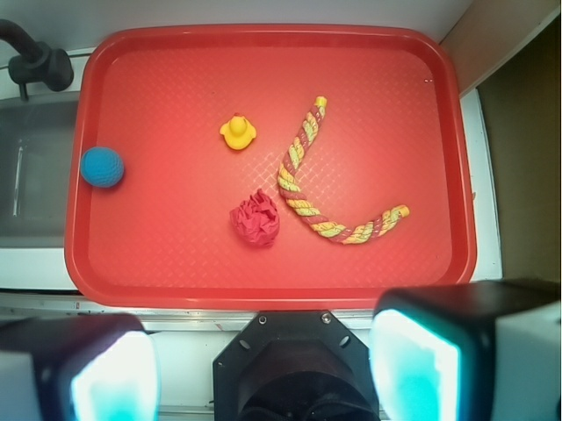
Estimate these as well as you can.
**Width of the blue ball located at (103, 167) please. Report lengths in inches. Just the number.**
1.5

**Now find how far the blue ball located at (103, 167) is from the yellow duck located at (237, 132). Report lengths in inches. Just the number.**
5.2

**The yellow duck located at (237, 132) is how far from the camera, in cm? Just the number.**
28.4

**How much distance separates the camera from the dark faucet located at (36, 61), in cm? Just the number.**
28.2

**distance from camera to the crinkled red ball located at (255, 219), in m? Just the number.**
0.258

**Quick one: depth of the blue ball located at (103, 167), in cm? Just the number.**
27.2

